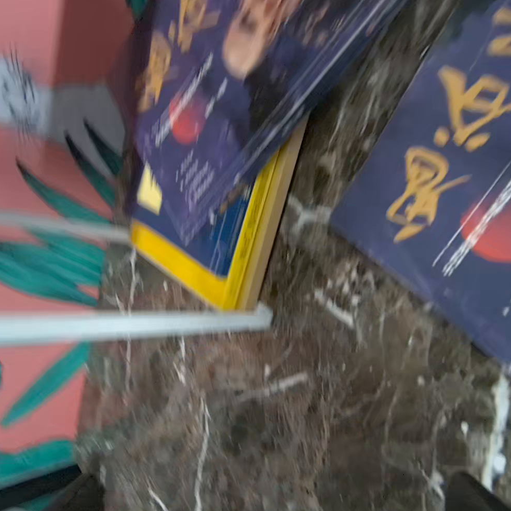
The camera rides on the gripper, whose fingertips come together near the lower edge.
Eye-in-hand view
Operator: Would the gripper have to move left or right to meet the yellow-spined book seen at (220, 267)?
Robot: left
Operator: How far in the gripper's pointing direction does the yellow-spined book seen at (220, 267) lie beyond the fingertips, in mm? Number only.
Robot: 164
